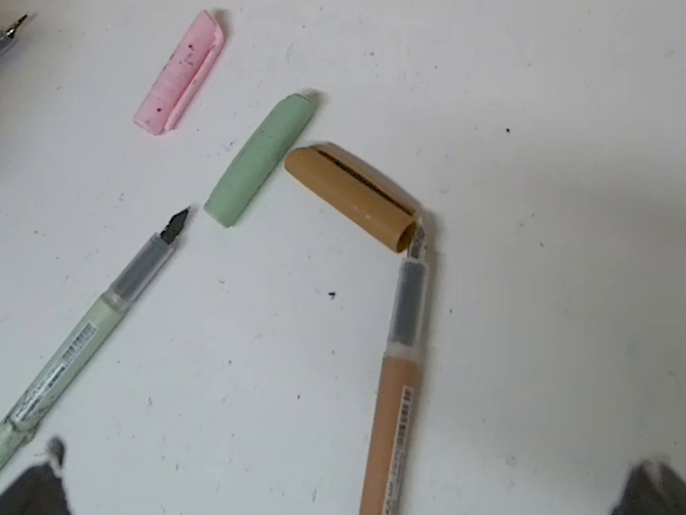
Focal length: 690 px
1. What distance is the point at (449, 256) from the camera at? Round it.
~25 centimetres.
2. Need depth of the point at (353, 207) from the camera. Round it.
~26 centimetres.
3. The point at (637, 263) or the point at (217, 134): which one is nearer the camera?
The point at (637, 263).
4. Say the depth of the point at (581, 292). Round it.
~23 centimetres.
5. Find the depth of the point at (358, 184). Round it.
~26 centimetres.
